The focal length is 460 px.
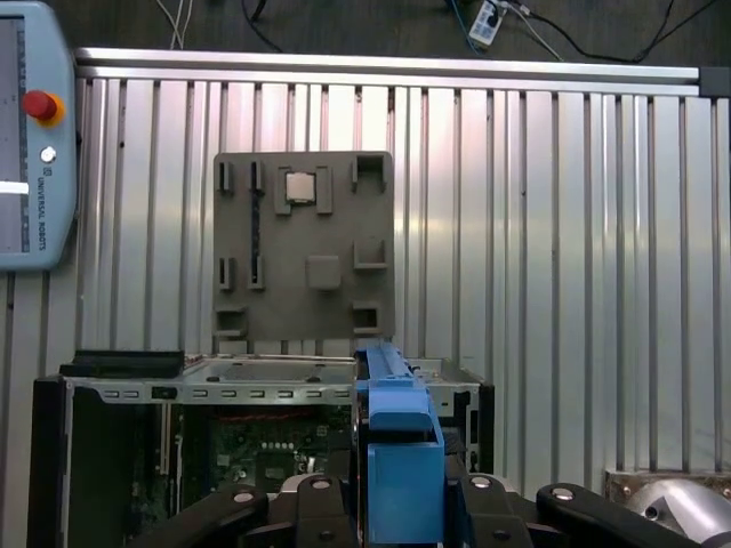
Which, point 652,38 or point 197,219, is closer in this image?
point 197,219

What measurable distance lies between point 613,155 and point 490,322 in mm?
255

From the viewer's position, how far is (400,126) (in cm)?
54.3

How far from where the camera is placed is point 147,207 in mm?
529

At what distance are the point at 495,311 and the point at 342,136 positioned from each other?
0.276 m

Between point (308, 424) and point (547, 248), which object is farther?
point (547, 248)

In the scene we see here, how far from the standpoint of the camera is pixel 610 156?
1.798ft

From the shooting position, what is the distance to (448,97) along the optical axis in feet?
1.792

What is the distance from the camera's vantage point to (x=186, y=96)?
536 mm

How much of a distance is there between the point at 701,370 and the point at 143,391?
609 mm

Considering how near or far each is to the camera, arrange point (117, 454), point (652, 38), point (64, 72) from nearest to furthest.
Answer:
point (117, 454) → point (64, 72) → point (652, 38)

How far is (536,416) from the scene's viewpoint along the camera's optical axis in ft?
1.748

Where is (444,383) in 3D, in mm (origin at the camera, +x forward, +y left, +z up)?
(371, -67, -85)

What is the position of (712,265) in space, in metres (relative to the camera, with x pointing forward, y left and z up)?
(0.545, -0.425, 0.017)

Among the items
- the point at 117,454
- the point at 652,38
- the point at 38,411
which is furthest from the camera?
the point at 652,38

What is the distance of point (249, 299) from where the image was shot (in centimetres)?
51.7

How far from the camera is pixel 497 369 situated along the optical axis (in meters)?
0.534

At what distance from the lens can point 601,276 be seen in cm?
54.2

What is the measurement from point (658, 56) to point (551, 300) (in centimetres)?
138.0

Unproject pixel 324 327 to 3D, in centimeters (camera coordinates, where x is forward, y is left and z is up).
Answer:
(52.0, 4.3, -5.5)

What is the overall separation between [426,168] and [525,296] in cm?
19.3

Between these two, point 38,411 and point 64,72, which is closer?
point 38,411

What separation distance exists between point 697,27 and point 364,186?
1.583 m
